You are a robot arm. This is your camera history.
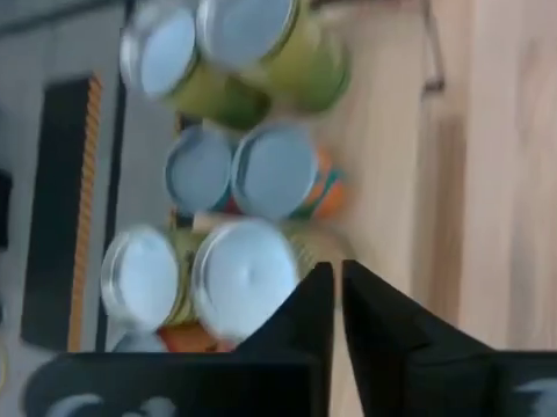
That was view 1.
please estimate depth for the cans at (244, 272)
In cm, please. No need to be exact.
~20 cm.
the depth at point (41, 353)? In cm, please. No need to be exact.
~202 cm.
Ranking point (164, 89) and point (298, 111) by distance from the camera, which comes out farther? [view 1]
Point (298, 111).
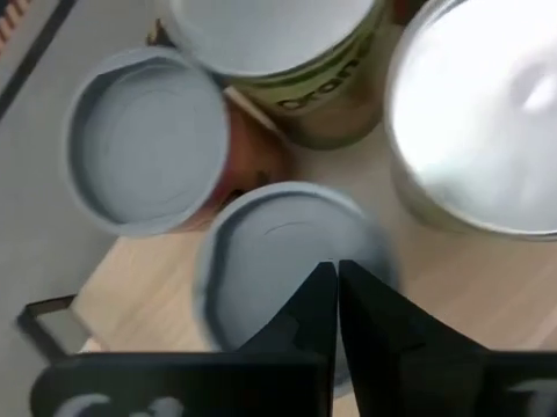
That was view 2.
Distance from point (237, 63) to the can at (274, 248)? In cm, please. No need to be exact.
~5 cm.
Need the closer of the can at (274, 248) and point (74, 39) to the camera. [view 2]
The can at (274, 248).
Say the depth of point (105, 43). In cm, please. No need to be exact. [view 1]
~200 cm.
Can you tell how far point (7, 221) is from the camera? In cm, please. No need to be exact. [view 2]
~152 cm.
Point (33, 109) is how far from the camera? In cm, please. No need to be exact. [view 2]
~152 cm.
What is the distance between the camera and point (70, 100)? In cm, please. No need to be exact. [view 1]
~209 cm.
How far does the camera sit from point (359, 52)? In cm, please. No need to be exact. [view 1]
~29 cm.
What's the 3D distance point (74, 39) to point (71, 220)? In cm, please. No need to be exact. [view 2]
~69 cm.
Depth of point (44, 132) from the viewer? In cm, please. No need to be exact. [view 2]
~150 cm.
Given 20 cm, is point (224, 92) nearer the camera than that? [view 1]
No.
